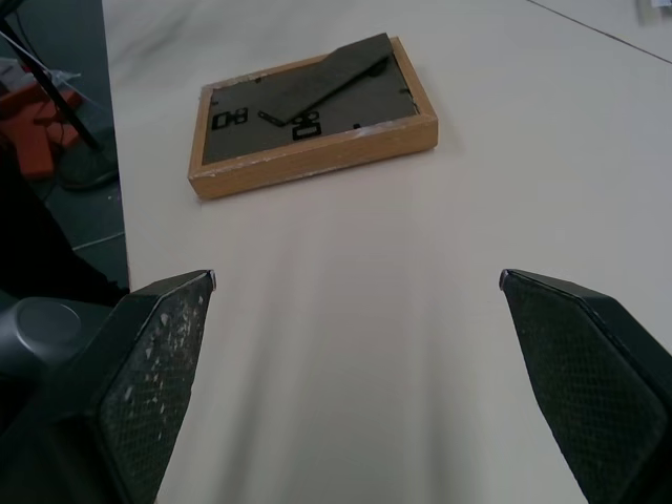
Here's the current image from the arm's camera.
Prompt: What distance is the point at (250, 148) from the camera at? Report lengths in inches.
Response: 9.8

Prompt: The point at (352, 82) vs the point at (442, 438): is the first one nearer the camera?
Response: No.

Prompt: the depth at the point at (181, 173)? Report lengths in inches.
Response: 11.2

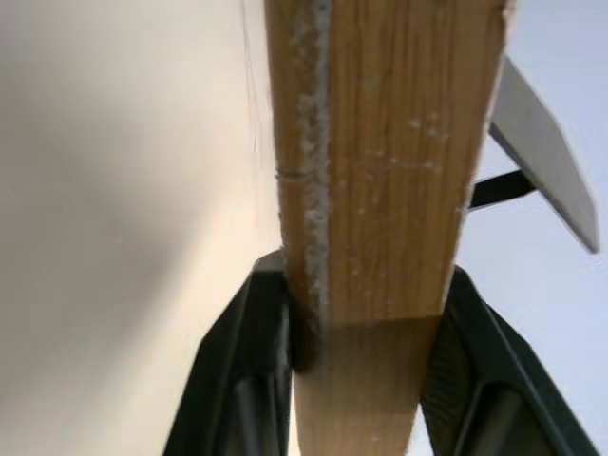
Prompt: What distance is the point at (330, 387) from the camera at? Report lengths in inches.
Response: 3.0

Prompt: the depth at the point at (316, 376)? Report lengths in inches.
Response: 2.9

